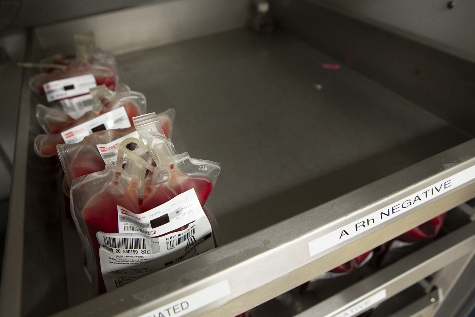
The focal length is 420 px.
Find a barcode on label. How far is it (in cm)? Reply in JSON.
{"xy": [125, 243], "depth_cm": 37.2}
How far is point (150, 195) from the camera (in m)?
0.386
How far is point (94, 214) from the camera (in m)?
0.378
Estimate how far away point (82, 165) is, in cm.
44.0
